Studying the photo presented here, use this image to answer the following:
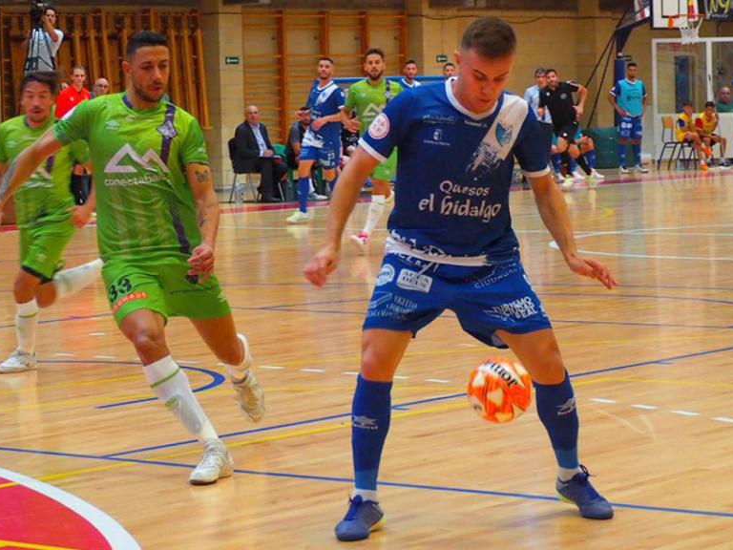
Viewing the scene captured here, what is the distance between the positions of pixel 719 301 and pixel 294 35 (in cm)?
2239

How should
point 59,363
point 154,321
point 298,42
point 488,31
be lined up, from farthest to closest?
point 298,42
point 59,363
point 154,321
point 488,31

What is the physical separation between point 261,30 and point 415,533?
27667mm

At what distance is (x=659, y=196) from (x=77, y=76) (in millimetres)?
9390

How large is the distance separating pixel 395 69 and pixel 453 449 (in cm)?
2829

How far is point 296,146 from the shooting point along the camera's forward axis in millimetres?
25655

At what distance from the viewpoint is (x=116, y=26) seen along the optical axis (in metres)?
29.8

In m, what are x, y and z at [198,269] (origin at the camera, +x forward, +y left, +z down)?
(6.15, 0.69, -0.02)

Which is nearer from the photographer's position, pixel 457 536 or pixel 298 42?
pixel 457 536

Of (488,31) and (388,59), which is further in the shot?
(388,59)

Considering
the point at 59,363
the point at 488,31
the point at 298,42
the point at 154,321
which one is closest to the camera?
the point at 488,31

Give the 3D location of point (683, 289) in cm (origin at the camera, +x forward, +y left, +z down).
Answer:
(1197, -253, 12)

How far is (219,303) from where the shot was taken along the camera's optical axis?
652 cm

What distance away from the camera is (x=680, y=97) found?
1400 inches

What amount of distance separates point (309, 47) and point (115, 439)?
2661 centimetres

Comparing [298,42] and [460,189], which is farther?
[298,42]

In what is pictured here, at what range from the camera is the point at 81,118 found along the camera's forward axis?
21.4 ft

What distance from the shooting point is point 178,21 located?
30750 millimetres

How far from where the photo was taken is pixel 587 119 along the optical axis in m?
37.5

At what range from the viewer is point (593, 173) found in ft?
96.1

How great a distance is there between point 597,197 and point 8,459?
19.0 m

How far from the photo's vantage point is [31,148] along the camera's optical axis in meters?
6.53

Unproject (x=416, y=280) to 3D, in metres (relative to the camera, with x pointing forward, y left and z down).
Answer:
(5.14, -0.17, 0.02)
